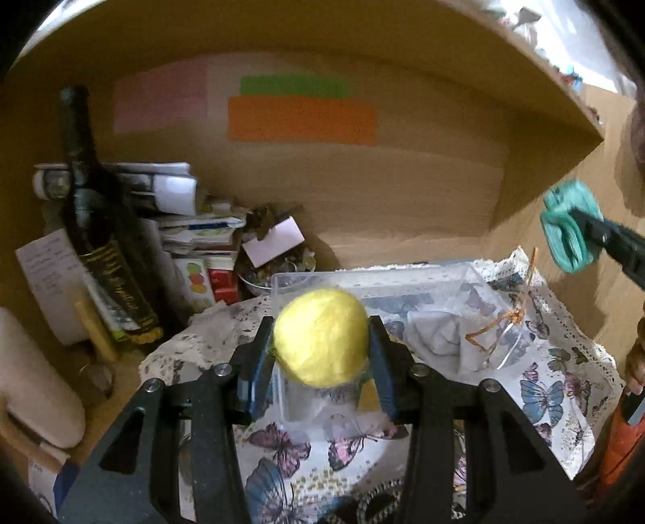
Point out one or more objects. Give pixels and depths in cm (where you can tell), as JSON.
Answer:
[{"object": "shelf", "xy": [464, 101], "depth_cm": 29.4}, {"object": "yellow ball", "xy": [321, 339], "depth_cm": 9.7}, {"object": "clear container", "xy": [375, 278]}]

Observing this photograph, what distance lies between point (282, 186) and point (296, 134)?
0.075 metres

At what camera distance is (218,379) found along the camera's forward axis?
7.0 cm

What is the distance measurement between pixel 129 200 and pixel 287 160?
21.0 centimetres

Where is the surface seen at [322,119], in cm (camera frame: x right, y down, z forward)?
(0.1, -18.6, 28.7)

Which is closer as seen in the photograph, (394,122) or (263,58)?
(263,58)

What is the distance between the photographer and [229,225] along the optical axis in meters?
0.238

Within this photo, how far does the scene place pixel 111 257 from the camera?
0.449ft

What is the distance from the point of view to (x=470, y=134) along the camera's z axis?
12.98 inches

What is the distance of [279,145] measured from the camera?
0.296 m

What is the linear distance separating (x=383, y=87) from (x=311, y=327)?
330 millimetres

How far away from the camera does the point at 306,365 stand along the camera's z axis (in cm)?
9.6

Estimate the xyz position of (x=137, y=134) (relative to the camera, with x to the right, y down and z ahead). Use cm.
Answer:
(-24.6, -17.0, 22.9)

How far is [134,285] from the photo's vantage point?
0.530ft

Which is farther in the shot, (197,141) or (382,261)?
(382,261)

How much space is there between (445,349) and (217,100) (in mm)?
416

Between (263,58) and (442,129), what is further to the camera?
(442,129)

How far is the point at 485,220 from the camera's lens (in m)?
0.441
